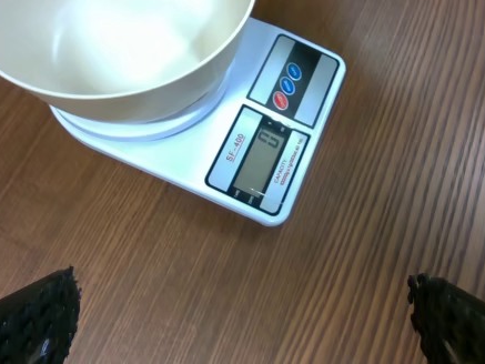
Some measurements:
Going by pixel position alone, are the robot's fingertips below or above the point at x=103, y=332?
Above.
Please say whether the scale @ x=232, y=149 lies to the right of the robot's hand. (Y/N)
N.
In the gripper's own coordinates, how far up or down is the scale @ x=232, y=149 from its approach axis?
3.0 centimetres down.
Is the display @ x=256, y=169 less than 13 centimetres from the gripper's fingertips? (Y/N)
N.
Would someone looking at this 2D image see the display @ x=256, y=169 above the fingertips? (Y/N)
Y.
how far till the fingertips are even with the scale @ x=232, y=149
About 16.5 centimetres.
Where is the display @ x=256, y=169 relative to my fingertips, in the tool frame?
0.2 centimetres to the right; 4.2 centimetres down; 15.7 centimetres forward.
